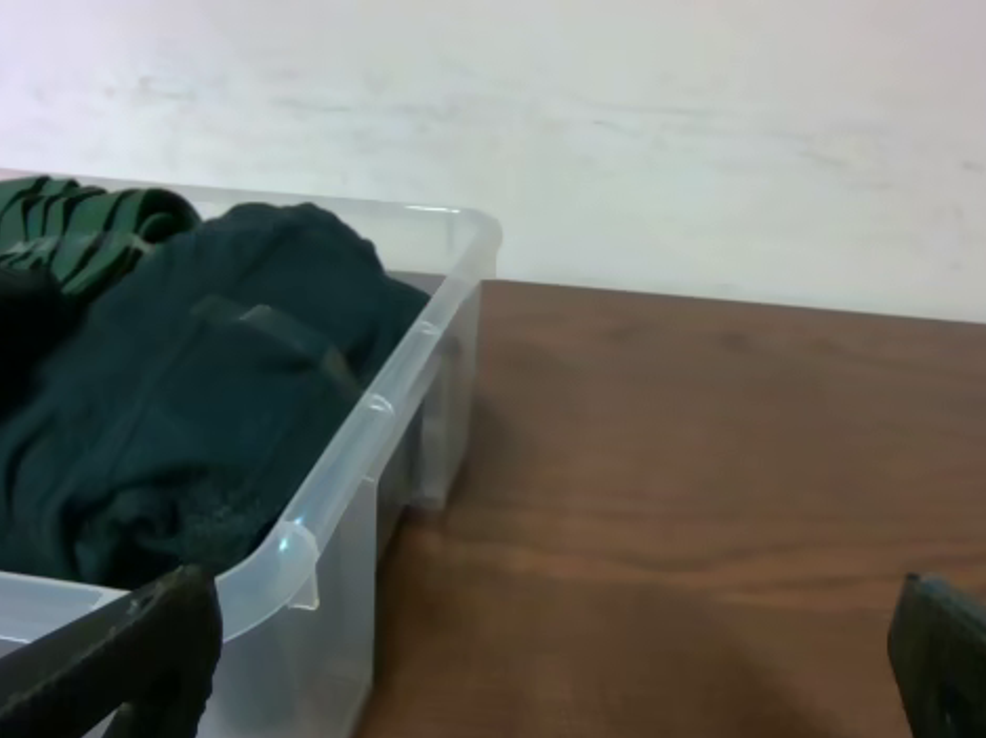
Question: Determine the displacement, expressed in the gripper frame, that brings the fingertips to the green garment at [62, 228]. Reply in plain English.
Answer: It needs 9.2 inches to the left, 0.1 inches up and 9.7 inches forward.

